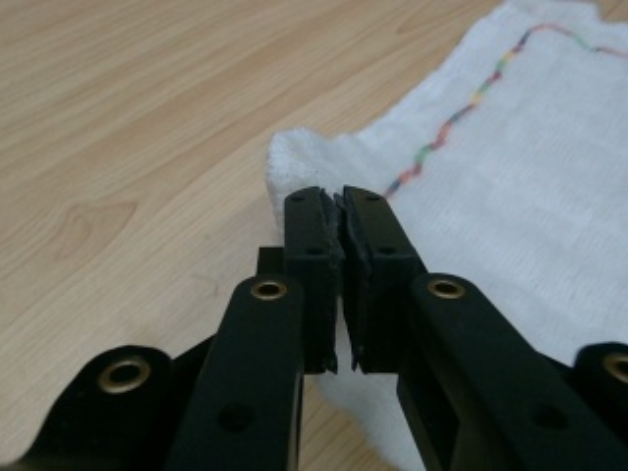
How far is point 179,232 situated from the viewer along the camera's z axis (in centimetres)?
17.5

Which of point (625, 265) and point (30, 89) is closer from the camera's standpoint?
point (625, 265)

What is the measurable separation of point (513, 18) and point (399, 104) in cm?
10.7

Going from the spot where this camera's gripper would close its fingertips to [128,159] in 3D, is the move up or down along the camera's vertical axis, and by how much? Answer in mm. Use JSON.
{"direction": "up", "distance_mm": 30}

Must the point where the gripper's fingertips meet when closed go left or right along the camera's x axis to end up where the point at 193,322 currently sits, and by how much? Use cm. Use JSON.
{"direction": "left", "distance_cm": 4.6}

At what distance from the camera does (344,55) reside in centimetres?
23.2

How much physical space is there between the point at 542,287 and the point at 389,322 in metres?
0.12

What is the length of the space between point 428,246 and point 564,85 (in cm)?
13.2

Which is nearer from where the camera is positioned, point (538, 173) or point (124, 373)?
point (124, 373)

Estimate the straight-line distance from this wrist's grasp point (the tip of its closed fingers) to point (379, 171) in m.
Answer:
0.09

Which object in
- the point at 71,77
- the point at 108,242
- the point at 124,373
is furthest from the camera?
the point at 71,77

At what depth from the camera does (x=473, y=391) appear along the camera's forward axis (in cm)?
5.4

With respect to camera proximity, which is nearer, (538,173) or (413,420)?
(413,420)

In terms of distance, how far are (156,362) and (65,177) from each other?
0.513 feet

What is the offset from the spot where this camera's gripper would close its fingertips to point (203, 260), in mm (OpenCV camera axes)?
(-46, 14, 61)

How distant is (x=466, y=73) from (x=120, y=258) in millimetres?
196

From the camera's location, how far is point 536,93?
0.23 meters

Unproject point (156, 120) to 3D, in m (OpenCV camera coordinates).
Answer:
(-0.076, -0.055, 0.204)

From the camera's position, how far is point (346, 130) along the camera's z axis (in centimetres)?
20.6

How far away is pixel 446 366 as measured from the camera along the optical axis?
6.2 centimetres

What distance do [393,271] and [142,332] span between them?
4.34 inches

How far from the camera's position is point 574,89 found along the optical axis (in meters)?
0.23

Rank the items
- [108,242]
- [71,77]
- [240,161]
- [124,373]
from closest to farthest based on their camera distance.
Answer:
[124,373] → [108,242] → [240,161] → [71,77]

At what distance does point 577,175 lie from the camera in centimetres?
20.0

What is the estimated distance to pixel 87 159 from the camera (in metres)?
0.19

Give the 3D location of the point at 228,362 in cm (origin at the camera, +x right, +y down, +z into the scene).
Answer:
(-1.2, 1.8, 5.9)

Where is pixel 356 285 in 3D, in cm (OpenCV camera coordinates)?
(0.9, 1.0, 8.9)
